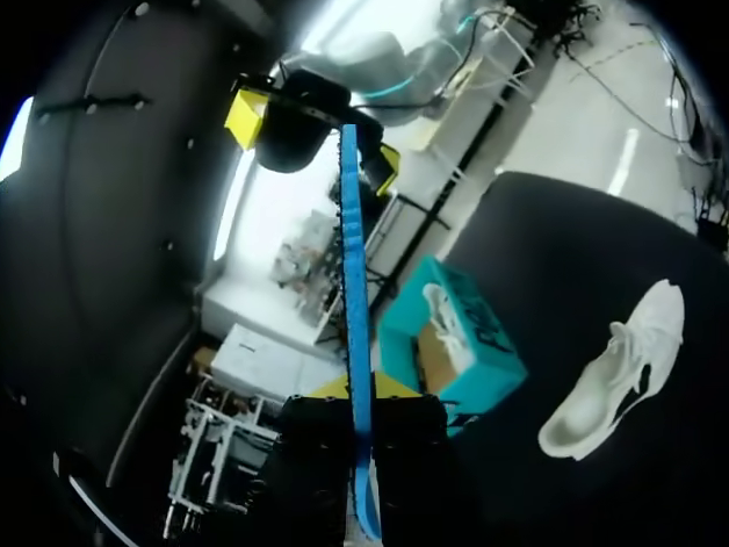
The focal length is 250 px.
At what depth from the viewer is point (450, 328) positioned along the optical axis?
51.8cm

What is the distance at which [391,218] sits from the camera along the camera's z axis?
10.090 feet

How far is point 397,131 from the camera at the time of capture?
2.550 metres

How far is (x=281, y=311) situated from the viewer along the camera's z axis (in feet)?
11.773

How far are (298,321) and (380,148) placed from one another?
3.682 m

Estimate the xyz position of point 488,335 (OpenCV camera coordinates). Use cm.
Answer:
(23.5, 11.6, 41.4)

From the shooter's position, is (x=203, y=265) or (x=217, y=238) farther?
(x=203, y=265)

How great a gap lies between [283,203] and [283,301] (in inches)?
61.43

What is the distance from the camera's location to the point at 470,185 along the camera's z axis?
2528mm

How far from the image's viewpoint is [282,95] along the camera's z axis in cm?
16.0

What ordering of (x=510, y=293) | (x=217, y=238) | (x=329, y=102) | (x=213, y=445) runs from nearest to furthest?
(x=329, y=102) → (x=510, y=293) → (x=213, y=445) → (x=217, y=238)

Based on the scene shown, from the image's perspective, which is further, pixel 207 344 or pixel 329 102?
pixel 207 344

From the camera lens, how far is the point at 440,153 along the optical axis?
7.841 feet

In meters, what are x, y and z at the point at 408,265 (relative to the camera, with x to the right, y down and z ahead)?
(0.607, -0.114, 3.386)

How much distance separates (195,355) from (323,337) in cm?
189.0

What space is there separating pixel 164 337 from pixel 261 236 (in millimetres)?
2147

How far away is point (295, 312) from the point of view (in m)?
3.700

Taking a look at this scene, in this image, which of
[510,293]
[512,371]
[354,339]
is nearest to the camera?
[354,339]

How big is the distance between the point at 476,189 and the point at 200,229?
349.3 centimetres

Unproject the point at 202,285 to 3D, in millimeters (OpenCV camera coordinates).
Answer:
(-2381, 157, 3041)

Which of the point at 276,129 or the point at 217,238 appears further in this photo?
the point at 217,238

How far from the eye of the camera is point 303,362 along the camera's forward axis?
3.120 m

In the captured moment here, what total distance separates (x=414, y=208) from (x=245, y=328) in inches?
112.50
